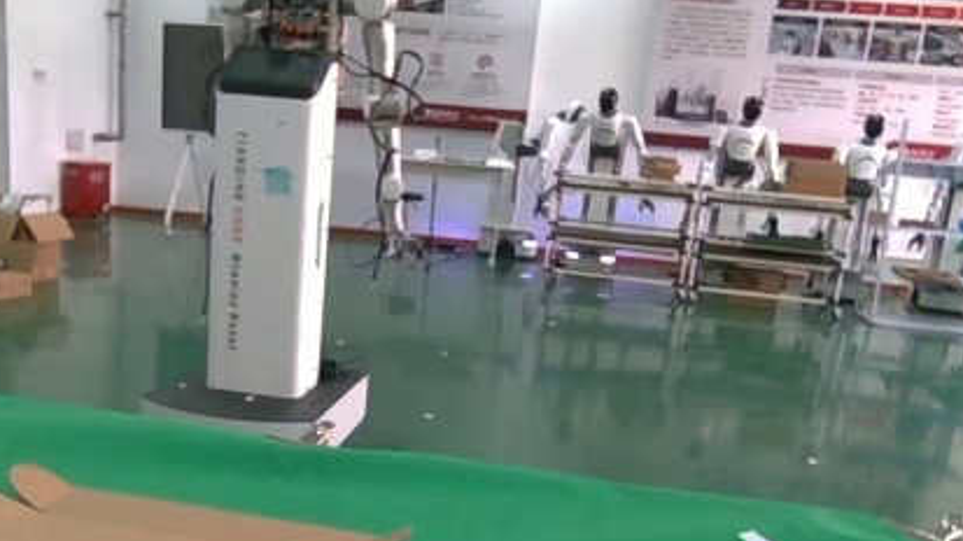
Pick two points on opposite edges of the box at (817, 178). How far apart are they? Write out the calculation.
True size ≈ 33.7 cm
Opposite edges: (787, 174), (845, 182)
Size in pixels = √((845 - 787)² + (182 - 174)²) = 59 px
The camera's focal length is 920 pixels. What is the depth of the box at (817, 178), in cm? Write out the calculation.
Depth = focal length · true size / size in pixels = 920 · 33.7 / 59 = 525.5 cm
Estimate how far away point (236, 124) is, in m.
2.46
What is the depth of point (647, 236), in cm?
580.6
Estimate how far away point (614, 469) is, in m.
3.00
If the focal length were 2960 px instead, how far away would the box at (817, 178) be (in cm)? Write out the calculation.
Depth = focal length · true size / size in pixels = 2960 · 33.7 / 59 = 1690.7 cm
